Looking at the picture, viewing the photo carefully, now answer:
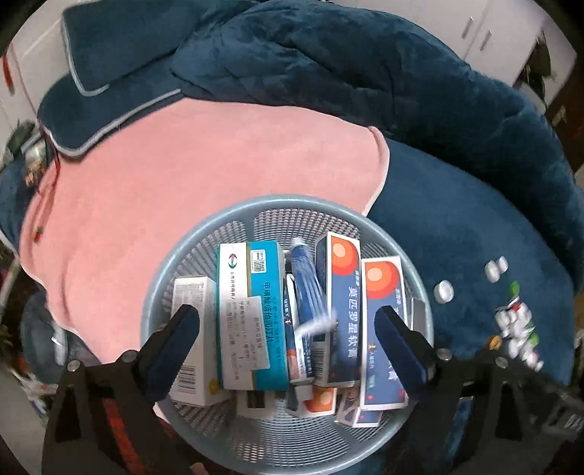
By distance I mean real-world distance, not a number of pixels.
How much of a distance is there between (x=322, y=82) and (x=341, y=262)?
0.425m

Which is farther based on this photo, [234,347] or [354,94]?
[354,94]

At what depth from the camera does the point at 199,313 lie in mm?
155

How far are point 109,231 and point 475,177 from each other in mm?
765

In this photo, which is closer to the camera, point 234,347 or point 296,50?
point 234,347

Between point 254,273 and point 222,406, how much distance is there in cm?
12.7

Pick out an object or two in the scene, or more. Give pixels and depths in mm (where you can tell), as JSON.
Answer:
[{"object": "blue tube", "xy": [308, 290], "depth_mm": 176}, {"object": "round mesh basket", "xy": [199, 241]}, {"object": "dark blue blanket", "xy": [458, 238], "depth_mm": 337}, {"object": "pink towel", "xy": [177, 174], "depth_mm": 305}]

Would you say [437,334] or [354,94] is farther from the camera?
[354,94]

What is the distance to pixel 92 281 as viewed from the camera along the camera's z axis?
211mm

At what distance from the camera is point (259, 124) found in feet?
1.303

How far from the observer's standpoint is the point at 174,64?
39.3cm

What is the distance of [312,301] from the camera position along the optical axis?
170 millimetres

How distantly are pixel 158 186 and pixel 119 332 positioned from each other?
0.681 ft

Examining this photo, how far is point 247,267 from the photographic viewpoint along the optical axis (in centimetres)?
18.8

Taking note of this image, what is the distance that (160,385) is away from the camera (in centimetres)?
6.2

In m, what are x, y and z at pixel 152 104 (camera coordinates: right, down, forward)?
(-0.291, -0.283, 0.358)

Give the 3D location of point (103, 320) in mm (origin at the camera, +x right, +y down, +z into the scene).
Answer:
(-230, 99, 198)

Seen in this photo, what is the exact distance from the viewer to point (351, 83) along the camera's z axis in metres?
0.414
